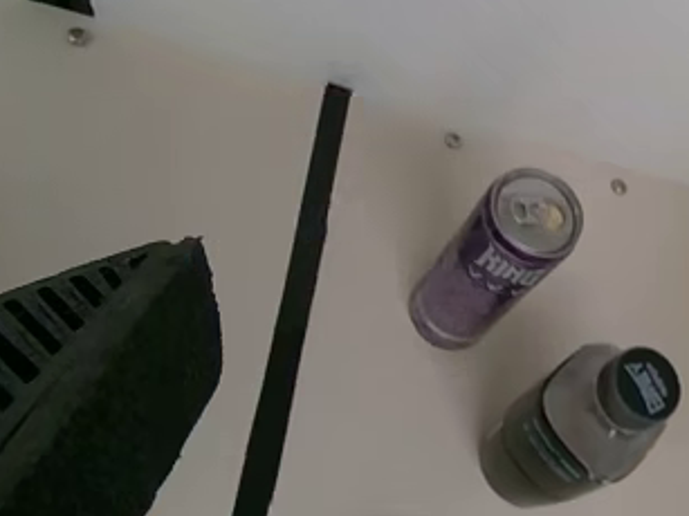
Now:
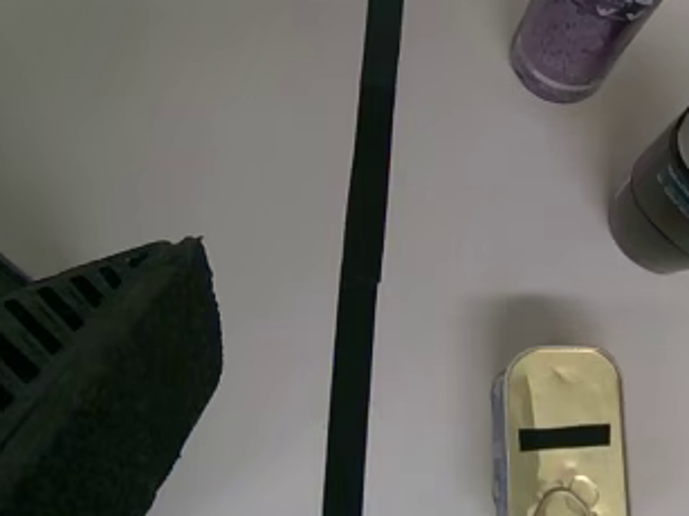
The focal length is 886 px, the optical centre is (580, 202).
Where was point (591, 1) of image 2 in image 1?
[483, 278]
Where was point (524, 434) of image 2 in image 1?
out of view
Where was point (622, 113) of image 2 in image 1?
[500, 362]
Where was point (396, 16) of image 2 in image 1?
[314, 265]
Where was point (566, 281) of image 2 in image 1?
[438, 511]
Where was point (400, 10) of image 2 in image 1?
[318, 259]
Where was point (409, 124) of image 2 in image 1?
[314, 360]
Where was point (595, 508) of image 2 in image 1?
out of view
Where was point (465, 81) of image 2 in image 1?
[368, 326]
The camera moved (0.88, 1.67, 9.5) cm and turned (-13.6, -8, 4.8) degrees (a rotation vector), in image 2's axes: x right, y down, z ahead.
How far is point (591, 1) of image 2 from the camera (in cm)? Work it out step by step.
Match in image 1: (483, 278)
Lens distortion: small
Corrected for the turn = (483, 278) rotated by (13.6, 8, -4.8) degrees = (605, 69)
Shift in y = 69 - 1 = 68 px
Pixels from centre = 69 - 202 = -133 px
Depth = (focal length * move down - pixels from centre * move ahead) / shift = (886 * 1.67 - (-133) * 9.5) / 68 = (1479.62 - (-1263.5)) / 68 = 2743.12 / 68 = 40.3 cm
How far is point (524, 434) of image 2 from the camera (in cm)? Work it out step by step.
Match in image 1: out of view, so can't triangulate
Depth ~ 39.7 cm
